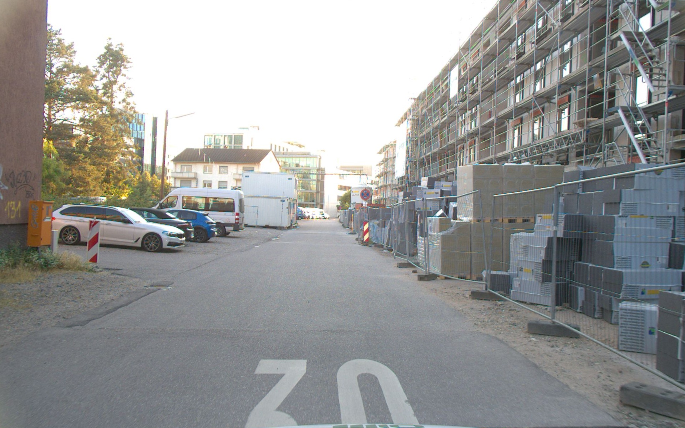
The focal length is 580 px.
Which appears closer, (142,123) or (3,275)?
(3,275)

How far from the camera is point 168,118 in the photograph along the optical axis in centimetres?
3797

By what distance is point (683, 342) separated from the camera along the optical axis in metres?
5.69

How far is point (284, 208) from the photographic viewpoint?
56430 millimetres

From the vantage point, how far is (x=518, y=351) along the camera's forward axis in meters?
6.51

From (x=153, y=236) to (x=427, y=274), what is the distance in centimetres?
1113

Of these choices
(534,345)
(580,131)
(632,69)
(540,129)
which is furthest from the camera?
(540,129)

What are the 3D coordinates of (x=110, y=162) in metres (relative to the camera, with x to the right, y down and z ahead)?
(-23.01, -4.39, 55.80)

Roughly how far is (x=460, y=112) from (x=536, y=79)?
13.4 m

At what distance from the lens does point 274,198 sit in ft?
185

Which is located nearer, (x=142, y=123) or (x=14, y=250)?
(x=14, y=250)

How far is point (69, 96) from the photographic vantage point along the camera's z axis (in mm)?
53389

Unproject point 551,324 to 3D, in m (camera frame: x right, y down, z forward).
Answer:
(2.77, 1.48, 7.85)

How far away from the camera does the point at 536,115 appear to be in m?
27.8

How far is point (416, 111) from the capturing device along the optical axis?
185 feet

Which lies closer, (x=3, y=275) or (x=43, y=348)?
(x=43, y=348)

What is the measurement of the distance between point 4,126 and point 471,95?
1329 inches

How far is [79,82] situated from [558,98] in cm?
4894

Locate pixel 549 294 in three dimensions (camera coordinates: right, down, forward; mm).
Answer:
(3704, 1474, 10590)

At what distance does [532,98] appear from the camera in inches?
996

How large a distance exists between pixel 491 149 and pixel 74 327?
29057 millimetres

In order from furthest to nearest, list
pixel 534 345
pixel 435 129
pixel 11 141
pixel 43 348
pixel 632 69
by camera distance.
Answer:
1. pixel 435 129
2. pixel 632 69
3. pixel 11 141
4. pixel 534 345
5. pixel 43 348

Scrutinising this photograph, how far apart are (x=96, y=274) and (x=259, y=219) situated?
43528mm
